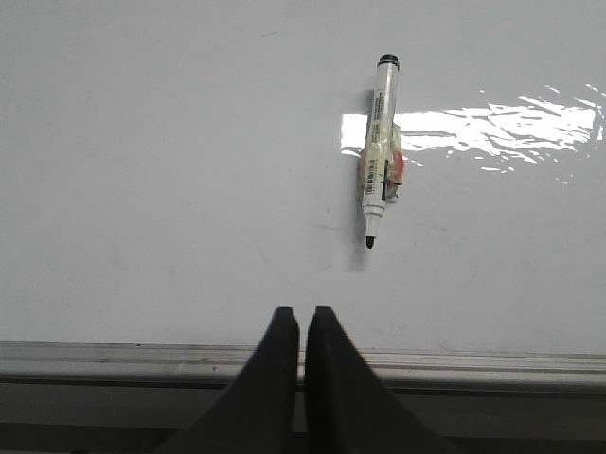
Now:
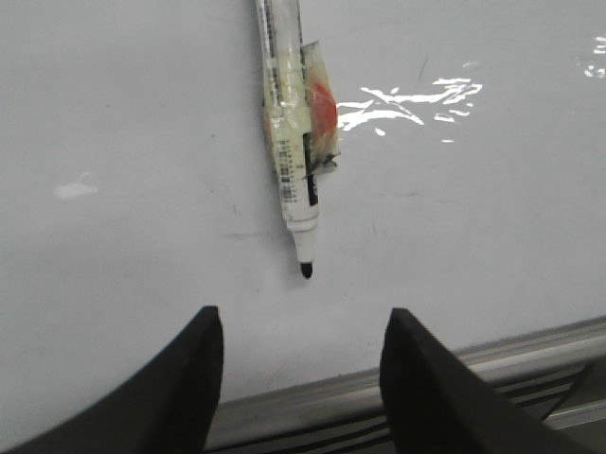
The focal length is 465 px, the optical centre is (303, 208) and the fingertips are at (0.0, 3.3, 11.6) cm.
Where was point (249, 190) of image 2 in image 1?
[340, 202]
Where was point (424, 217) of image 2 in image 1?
[450, 245]
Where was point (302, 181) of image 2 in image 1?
[380, 183]
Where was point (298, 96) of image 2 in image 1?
[387, 139]
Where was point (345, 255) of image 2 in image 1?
[392, 258]
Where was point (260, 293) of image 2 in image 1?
[330, 269]
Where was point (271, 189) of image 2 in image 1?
[354, 203]
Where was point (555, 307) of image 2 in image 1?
[540, 333]
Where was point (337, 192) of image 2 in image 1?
[395, 216]
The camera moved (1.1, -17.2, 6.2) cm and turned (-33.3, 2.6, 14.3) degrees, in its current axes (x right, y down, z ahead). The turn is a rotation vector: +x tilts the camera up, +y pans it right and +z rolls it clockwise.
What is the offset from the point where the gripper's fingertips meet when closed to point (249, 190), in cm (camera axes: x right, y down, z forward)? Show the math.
Match in image 1: (340, 202)
Lens distortion: small
With the camera's turn undone = (340, 202) rotated by (33.3, -2.6, -14.3) degrees = (281, -111)
Disparity in y = -111 − 190 = -301 px
Pixels from centre = -111 − 208 = -319 px
Depth = (focal length × move down − pixels from centre × move ahead) / disparity = (465 × (-17.2) − (-319) × 6.2) / (-301) = (-7998 − (-1977.8)) / (-301) = -6020.2 / (-301) = 20.0 cm
Right of the camera = (x − centre x) × depth / focal length = (249 − 303) × 20.0 / 465 = -2.3 cm
Down from the camera = (y − centre y) × depth / focal length = (190 − 208) × 20.0 / 465 = -0.8 cm
From the fingertips = (right, down, depth) − fingertips = (-2.3, -0.8, 20.0) − (0.0, 3.3, 11.6) = (-2.3, -4.1, 8.4) cm
If I closed now, would that point be between the fingertips? no
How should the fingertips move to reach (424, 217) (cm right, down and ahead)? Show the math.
Match in image 1: (450, 245)
Lens distortion: small
With the camera's turn undone = (450, 245) rotated by (33.3, -2.6, -14.3) degrees = (416, -86)
Disparity in y = -86 − 217 = -303 px
Pixels from centre = -86 − 208 = -294 px
Depth = (focal length × move down − pixels from centre × move ahead) / disparity = (465 × (-17.2) − (-294) × 6.2) / (-303) = (-7998 − (-1822.8)) / (-303) = -6175.2 / (-303) = 20.4 cm
Right of the camera = (x − centre x) × depth / focal length = (424 − 303) × 20.4 / 465 = 5.3 cm
Down from the camera = (y − centre y) × depth / focal length = (217 − 208) × 20.4 / 465 = 0.4 cm
From the fingertips = (right, down, depth) − fingertips = (5.3, 0.4, 20.4) − (0.0, 3.3, 11.6) = (5.3, -2.9, 8.8) cm
If I closed now, would that point be between the fingertips? no
